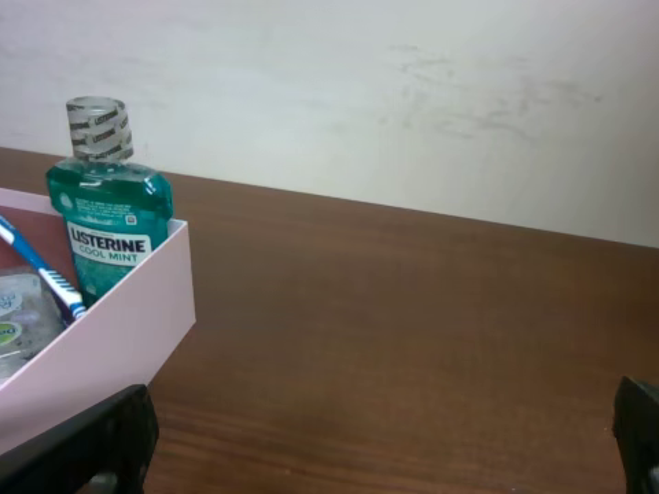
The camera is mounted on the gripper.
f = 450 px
[INFO] the toothbrush side-to-side offset from the fingertips: Left: 8.7 in
[INFO] axial distance tip to the teal mouthwash bottle: 7.6 in
[INFO] the teal mouthwash bottle left-right relation to gripper: Left
[INFO] gripper approach distance the toothbrush: 7.9 in
